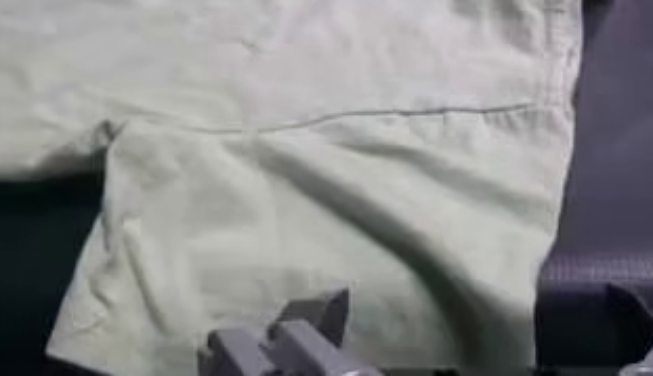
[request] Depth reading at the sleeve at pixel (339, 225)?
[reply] Approx. 27.3 cm
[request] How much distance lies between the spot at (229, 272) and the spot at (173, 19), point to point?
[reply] Approx. 18.2 cm
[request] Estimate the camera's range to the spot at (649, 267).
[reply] Approx. 23.3 cm
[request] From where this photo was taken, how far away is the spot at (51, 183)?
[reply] Approx. 32.3 cm
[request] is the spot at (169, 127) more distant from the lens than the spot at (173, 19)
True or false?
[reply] False
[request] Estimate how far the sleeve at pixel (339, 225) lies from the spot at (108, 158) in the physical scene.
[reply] Approx. 10.3 cm
